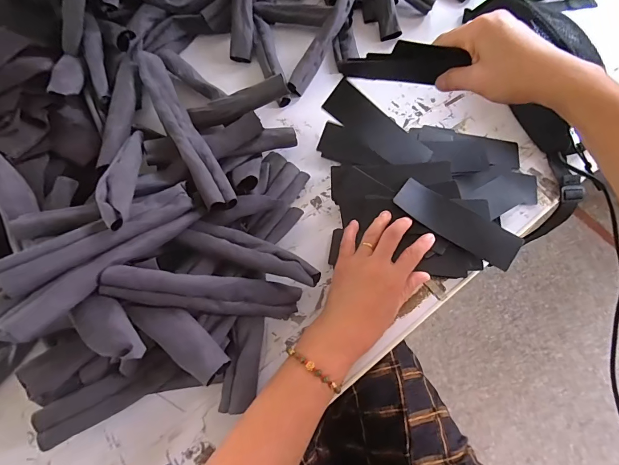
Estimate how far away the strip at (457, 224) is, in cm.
40.4
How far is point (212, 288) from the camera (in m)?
0.34
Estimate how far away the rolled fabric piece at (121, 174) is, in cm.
38.1
